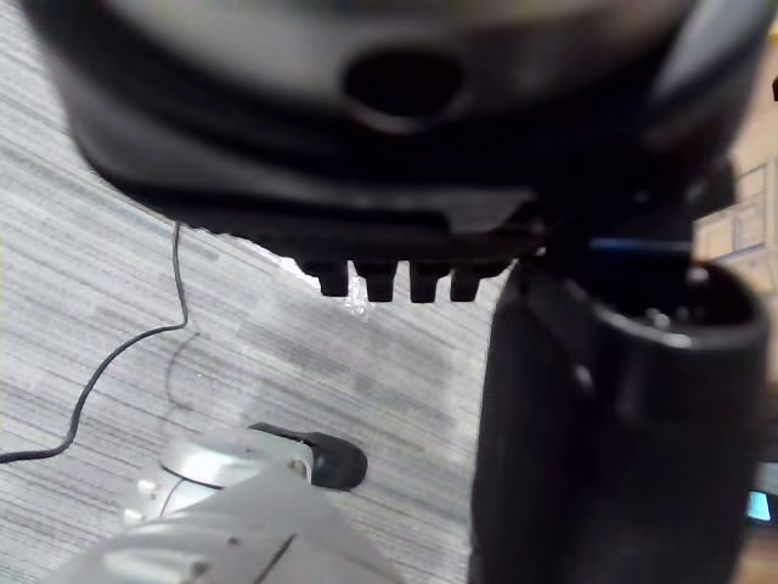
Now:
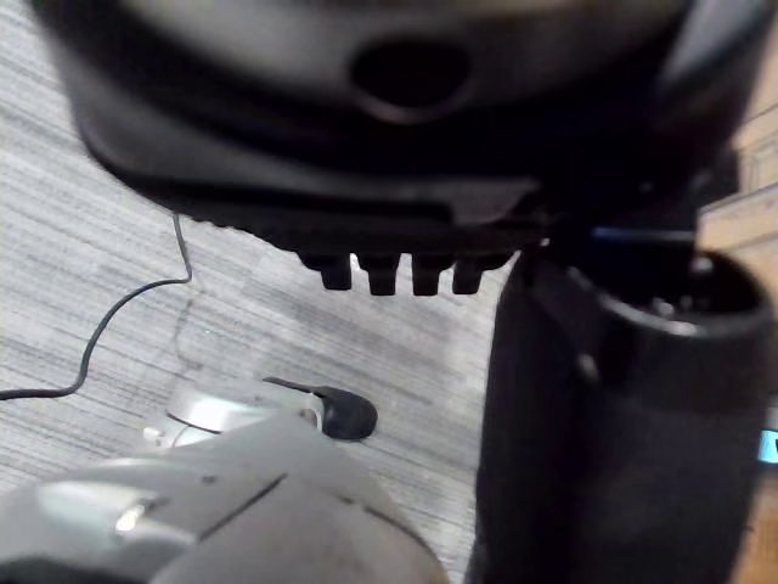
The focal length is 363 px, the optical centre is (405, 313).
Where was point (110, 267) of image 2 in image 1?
[106, 308]
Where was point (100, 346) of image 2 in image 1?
[93, 390]
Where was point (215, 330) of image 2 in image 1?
[208, 373]
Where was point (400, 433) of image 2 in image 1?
[390, 482]
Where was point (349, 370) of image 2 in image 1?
[341, 415]
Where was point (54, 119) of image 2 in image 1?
[61, 163]
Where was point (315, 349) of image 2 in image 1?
[307, 394]
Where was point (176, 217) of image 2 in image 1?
[176, 259]
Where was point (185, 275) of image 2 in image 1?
[181, 318]
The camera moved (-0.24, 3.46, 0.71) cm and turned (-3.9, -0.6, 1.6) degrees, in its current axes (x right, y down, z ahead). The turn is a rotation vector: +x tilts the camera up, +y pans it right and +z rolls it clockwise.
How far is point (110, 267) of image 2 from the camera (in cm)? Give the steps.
In image 1: (106, 308)
Lens distortion: small
With the camera's turn undone = (106, 308) rotated by (3.9, 0.6, -1.6) degrees = (111, 292)
Parallax in y = 292 - 267 = 25 px
Pixels from centre = 292 - 313 = -21 px
Depth = (focal length × move down - pixels from centre × move ahead) / parallax = (363 × 3.46 - (-21) × 0.71) / 25 = (1255.98 - (-14.91)) / 25 = 1270.89 / 25 = 50.8 cm
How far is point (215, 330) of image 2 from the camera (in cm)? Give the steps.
In image 1: (208, 373)
Lens distortion: small
With the camera's turn undone = (208, 373) rotated by (3.9, 0.6, -1.6) degrees = (216, 353)
Parallax in y = 353 - 330 = 23 px
Pixels from centre = 353 - 313 = 40 px
Depth = (focal length × move down - pixels from centre × move ahead) / parallax = (363 × 3.46 - 40 × 0.71) / 23 = (1255.98 - 28.4) / 23 = 1227.58 / 23 = 53.4 cm
